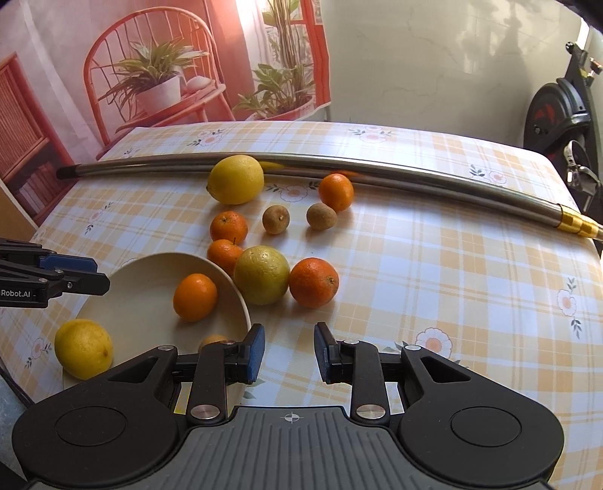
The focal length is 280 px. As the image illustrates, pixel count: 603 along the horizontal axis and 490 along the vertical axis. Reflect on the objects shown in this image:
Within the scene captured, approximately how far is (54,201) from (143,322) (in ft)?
2.232

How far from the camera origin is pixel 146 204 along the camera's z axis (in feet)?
1.180

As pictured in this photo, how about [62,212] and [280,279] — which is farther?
[62,212]

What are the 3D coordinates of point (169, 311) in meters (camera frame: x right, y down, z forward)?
(-0.111, 0.045, 0.244)

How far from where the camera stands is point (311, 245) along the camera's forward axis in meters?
0.268

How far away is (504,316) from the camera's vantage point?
0.620 ft

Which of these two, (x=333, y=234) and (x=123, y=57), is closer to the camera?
(x=333, y=234)

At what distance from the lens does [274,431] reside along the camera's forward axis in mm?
52

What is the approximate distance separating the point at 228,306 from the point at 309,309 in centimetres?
6.6

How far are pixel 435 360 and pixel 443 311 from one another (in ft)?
0.496

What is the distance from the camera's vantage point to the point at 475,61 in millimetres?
794

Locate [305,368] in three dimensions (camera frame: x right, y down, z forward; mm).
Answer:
(12, 78, 200)

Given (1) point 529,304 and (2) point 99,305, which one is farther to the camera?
(2) point 99,305

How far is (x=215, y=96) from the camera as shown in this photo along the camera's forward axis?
77.8 cm

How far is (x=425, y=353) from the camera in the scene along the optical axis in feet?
0.269

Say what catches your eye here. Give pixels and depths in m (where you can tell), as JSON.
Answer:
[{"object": "yellow-green citrus", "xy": [262, 275], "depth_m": 0.211}, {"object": "tablecloth", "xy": [433, 264], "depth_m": 0.233}, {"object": "mandarin", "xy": [195, 297], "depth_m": 0.216}, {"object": "big lemon", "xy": [236, 179], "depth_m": 0.285}, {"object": "small brown fruit", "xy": [208, 340]}, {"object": "steel pole", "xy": [415, 177], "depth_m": 0.271}]

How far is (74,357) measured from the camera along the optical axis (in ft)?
0.565

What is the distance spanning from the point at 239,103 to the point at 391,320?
0.926m
